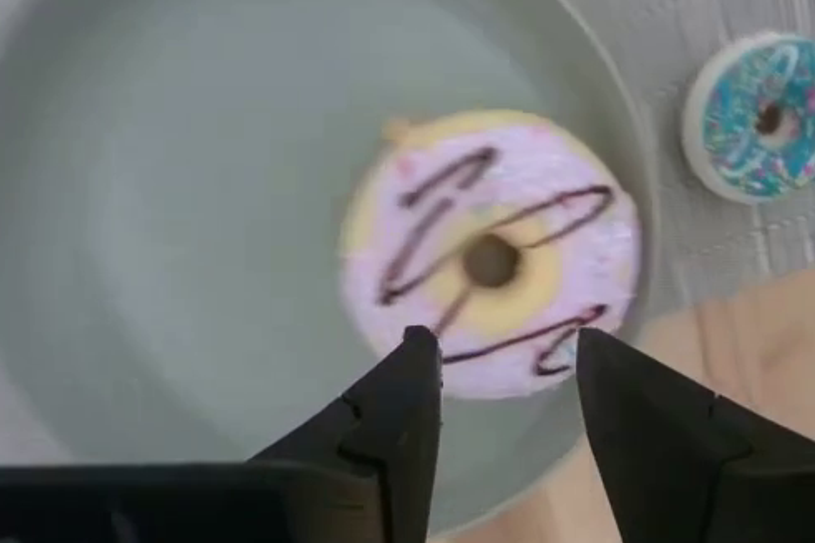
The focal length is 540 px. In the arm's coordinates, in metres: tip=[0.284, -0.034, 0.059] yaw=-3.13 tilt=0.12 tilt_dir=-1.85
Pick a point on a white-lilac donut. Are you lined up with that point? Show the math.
White-lilac donut: at (490, 261)
Spot straight below the gripper: (493, 293)
Gap right in the image ≈ -0.001 m
Gap up in the image ≈ 0.008 m
Image right, in the arm's axes = (cos(yaw), sin(yaw)) = (cos(-3.13), sin(-3.13)) = (-1.000, -0.012)
Image up, in the arm's axes = (-sin(yaw), cos(yaw)) = (0.012, -1.000)
Move = gap right · image right + gap up · image up = -0.001 · (-1.000, -0.012) + 0.008 · (0.012, -1.000) = (0.001, -0.008) m
New position = tip + move = (0.284, -0.034) + (0.001, -0.008) = (0.285, -0.042) m
Length of the move = √(0.001² + (-0.008)²) = 0.008 m
Lined up (within 0.02 m)? 0.008 < 0.02, so yes
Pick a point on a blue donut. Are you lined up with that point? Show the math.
Blue donut: at (769, 115)
Spot straight below the gripper: (493, 293)
Gap right in the image ≈ 0.083 m
Gap up in the image ≈ 0.046 m
Image right, in the arm's axes = (cos(yaw), sin(yaw)) = (cos(-3.13), sin(-3.13)) = (-1.000, -0.012)
Image up, in the arm's axes = (-sin(yaw), cos(yaw)) = (0.012, -1.000)
Move = gap right · image right + gap up · image up = 0.083 · (-1.000, -0.012) + 0.046 · (0.012, -1.000) = (-0.082, -0.047) m
New position = tip + move = (0.284, -0.034) + (-0.082, -0.047) = (0.202, -0.081) m
Length of the move = √((-0.082)² + (-0.047)²) = 0.095 m
Lined up (within 0.02 m)? 0.095 ≥ 0.02, so no
